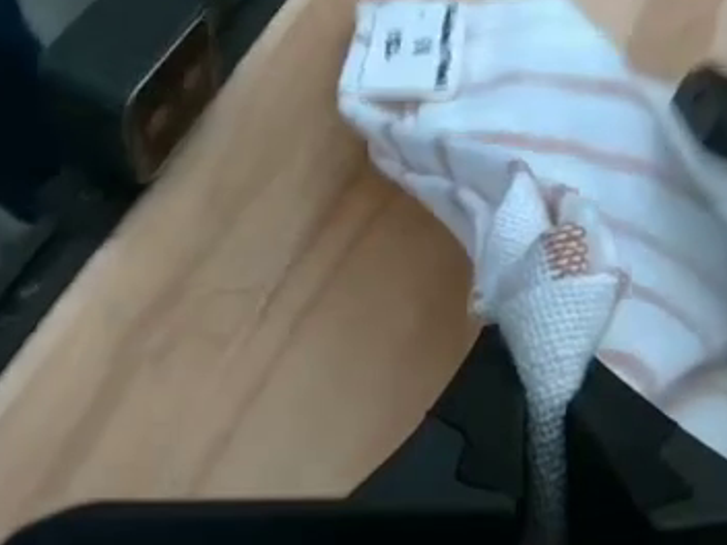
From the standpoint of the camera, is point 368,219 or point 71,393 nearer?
point 71,393

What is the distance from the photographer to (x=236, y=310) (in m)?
0.224

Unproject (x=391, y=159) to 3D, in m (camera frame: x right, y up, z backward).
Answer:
(0.010, 0.037, -0.221)

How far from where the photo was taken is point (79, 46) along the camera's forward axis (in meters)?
0.186

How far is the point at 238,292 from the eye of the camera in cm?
22.7

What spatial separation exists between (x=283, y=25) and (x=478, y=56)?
79 millimetres

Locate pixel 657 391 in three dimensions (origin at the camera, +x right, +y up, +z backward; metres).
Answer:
(0.101, -0.041, -0.219)

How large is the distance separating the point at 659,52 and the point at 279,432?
0.841ft

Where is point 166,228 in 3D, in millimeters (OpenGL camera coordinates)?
(-63, 15, -230)

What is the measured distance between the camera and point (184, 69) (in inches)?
8.15

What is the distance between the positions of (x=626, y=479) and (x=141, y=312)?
0.182m

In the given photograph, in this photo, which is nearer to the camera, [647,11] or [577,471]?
[577,471]

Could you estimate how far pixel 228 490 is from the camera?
0.670ft

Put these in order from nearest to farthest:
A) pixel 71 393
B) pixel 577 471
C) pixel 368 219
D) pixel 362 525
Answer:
pixel 362 525
pixel 577 471
pixel 71 393
pixel 368 219

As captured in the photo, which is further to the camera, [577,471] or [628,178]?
[628,178]

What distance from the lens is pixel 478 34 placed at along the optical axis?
25.9 cm

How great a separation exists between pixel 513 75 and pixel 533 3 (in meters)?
0.044

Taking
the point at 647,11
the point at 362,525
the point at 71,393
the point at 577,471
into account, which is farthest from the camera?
the point at 647,11

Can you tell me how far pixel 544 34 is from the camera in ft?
0.848

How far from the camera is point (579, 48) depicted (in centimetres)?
25.5

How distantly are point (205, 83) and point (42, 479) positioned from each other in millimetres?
126

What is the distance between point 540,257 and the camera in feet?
0.319

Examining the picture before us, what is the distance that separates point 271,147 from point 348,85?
0.117ft
